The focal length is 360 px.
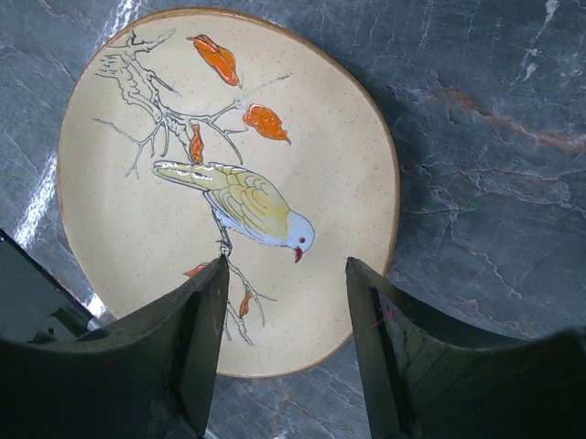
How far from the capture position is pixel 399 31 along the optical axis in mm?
169

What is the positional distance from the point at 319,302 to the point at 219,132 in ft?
0.36

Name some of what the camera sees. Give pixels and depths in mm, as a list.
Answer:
- bird plate (229, 175): 201 mm

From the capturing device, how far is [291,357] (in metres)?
0.20

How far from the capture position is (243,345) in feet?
0.72

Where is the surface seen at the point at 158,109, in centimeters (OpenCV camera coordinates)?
(-7.4, -6.2, 20.0)

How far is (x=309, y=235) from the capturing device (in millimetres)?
196

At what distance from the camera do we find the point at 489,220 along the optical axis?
18.0 centimetres

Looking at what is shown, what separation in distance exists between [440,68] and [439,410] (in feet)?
0.51

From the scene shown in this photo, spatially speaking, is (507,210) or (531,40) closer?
(531,40)

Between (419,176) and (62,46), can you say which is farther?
(62,46)

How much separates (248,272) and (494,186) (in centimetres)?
14.0

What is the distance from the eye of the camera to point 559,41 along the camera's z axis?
0.503 feet

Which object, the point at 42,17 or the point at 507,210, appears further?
the point at 42,17

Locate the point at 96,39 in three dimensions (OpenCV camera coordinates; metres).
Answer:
(-0.117, -0.109, 0.213)

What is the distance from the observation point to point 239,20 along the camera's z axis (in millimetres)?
162

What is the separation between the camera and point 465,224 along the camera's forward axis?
0.601 ft

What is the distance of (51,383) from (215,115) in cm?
16.7
